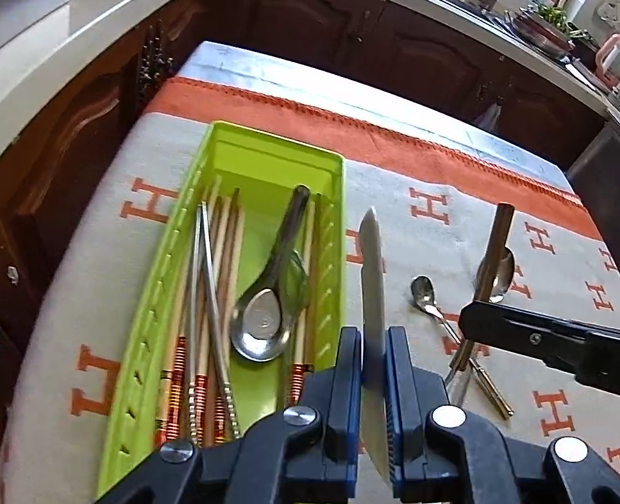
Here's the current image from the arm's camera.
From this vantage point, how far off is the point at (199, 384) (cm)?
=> 21.6 cm.
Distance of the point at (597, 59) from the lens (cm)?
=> 97.4 cm.
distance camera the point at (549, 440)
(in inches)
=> 10.2 in.
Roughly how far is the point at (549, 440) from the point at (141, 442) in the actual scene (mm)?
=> 307 mm.
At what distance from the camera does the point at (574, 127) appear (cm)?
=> 92.3 cm.
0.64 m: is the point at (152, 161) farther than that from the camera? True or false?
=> False.
